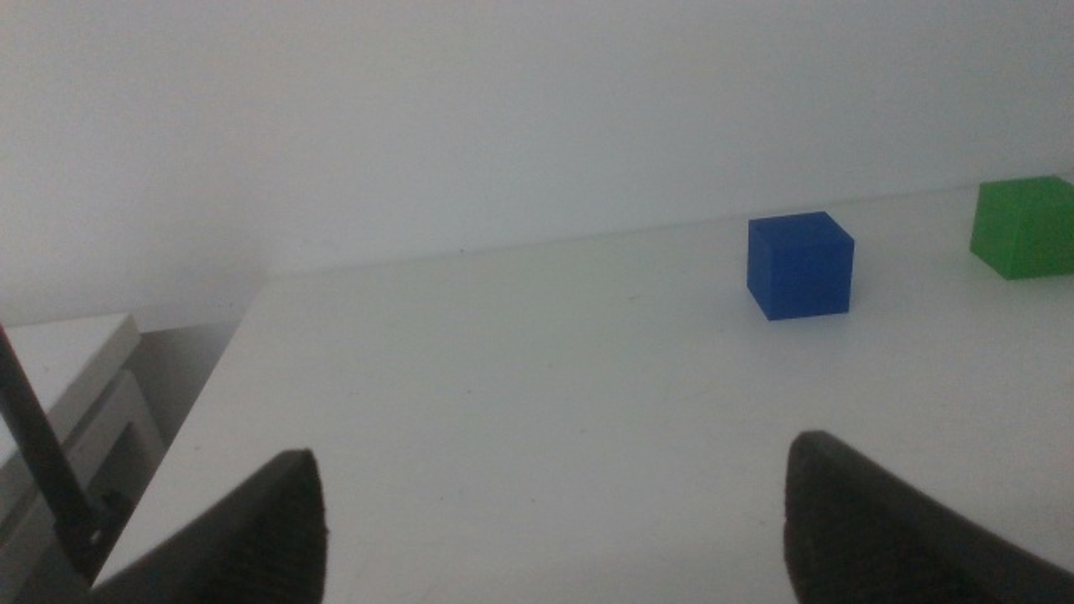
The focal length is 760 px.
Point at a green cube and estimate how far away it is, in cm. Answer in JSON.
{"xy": [1024, 220], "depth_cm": 48.8}
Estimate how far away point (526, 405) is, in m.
0.450
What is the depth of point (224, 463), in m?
0.438
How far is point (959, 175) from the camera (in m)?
0.649
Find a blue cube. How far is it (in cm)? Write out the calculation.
Position in the image: (799, 269)
Edge pixels: (747, 271), (851, 260)
Size in pixels = sqrt((851 - 747)^2 + (271 - 260)^2) = 105 px
Real size: about 6.8 cm
Distance from the camera = focal length * real size / size in pixels = 760 * 6.8 / 105 = 49.2 cm
